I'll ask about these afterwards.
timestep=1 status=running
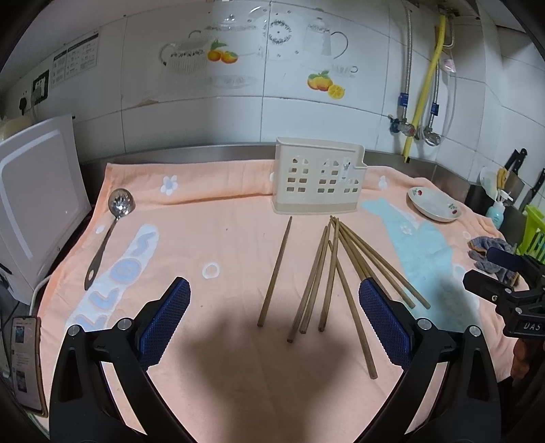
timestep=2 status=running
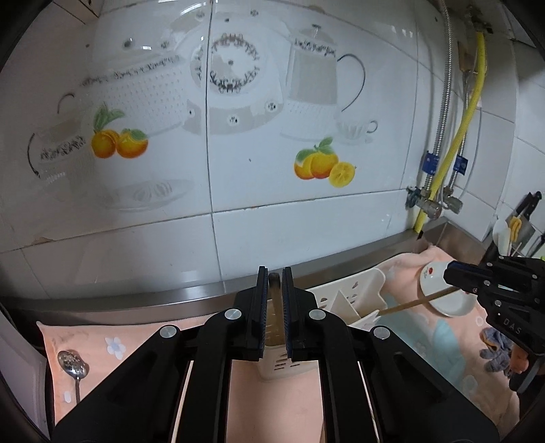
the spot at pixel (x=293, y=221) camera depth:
28 centimeters.
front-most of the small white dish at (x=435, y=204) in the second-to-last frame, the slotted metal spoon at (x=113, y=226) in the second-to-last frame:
The slotted metal spoon.
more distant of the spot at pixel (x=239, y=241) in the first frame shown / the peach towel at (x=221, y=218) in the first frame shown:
The peach towel at (x=221, y=218) in the first frame shown.
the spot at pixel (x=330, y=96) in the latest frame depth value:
21 centimeters.
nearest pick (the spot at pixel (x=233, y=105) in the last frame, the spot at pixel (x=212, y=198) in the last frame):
The spot at pixel (x=233, y=105) in the last frame.
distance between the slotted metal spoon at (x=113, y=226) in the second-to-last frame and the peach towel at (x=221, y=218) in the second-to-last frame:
24 centimeters.
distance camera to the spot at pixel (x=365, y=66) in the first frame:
39 centimeters.
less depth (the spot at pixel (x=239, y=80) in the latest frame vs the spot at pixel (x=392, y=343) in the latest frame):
The spot at pixel (x=392, y=343) in the latest frame.
